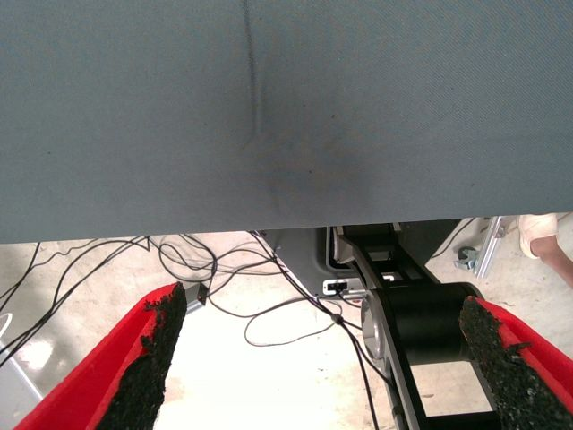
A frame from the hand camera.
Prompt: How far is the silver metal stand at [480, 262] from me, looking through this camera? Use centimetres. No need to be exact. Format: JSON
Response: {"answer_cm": 130}

